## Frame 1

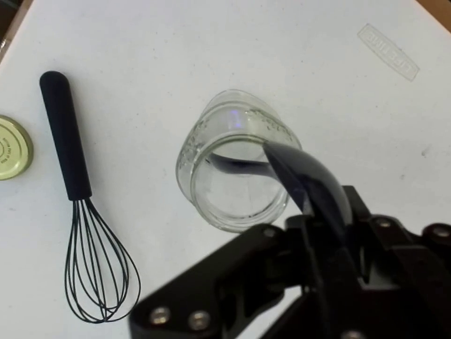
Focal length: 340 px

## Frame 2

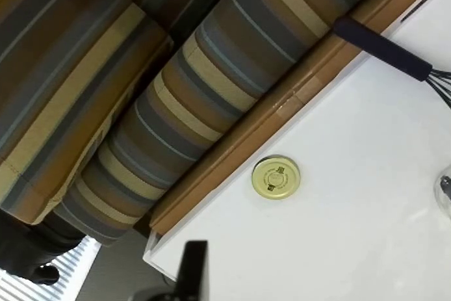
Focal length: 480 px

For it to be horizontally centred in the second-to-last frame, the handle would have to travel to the right.
